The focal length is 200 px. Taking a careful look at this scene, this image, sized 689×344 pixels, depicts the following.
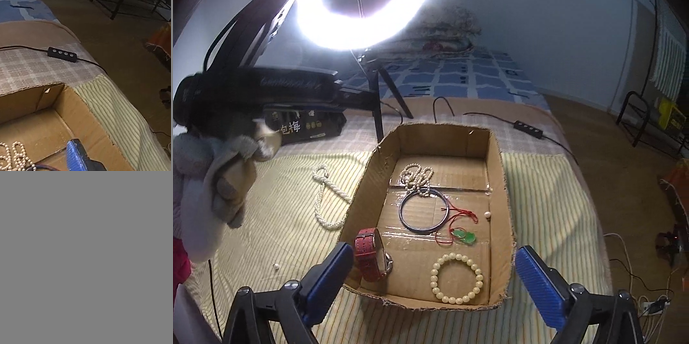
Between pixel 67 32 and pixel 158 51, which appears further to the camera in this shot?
pixel 158 51

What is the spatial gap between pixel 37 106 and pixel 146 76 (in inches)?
45.51

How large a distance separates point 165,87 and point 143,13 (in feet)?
4.728

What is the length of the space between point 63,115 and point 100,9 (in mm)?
1726

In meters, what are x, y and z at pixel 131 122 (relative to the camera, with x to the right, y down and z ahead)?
(0.102, 0.076, 0.422)

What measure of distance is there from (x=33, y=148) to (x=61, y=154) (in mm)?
46

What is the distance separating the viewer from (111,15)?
188.1cm

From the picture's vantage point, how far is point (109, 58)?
4.230 feet

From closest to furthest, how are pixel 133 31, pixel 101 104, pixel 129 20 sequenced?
pixel 101 104, pixel 133 31, pixel 129 20

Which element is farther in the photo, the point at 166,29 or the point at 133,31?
the point at 133,31

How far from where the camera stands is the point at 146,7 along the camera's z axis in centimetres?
272.3

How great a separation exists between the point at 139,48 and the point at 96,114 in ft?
4.467

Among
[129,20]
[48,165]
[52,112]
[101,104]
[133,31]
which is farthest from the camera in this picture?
[129,20]

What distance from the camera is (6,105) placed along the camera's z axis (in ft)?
0.862

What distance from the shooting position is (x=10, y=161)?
247 millimetres

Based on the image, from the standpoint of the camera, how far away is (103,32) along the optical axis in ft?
5.017

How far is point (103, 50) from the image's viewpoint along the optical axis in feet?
4.333

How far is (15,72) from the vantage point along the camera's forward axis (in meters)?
0.376

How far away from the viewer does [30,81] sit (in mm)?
380

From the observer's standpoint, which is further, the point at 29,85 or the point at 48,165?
the point at 29,85

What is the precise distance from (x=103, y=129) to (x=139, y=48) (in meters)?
1.457

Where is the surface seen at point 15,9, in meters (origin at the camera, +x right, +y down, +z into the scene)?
(-0.207, -0.242, 0.580)

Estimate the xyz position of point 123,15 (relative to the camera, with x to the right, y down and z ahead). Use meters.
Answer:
(0.440, -0.718, 2.042)
